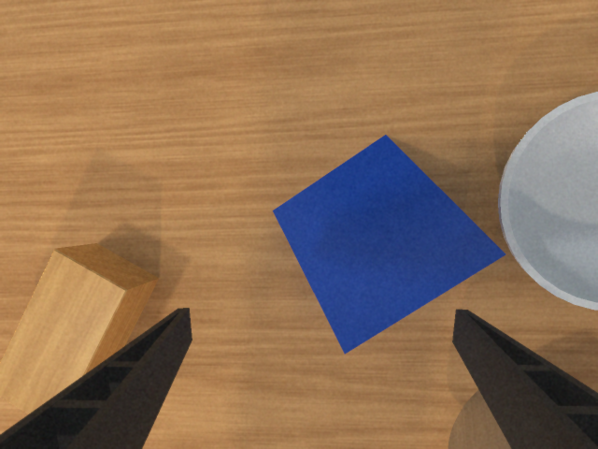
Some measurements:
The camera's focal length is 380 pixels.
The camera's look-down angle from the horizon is 84 degrees.
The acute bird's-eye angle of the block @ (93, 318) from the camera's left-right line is 62 degrees.
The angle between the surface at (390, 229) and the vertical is 51 degrees.
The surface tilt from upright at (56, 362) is 90 degrees.
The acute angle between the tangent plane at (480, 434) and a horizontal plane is 90 degrees.
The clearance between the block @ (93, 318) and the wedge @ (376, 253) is 6.6 centimetres.
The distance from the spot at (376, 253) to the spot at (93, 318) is 12.1 centimetres.
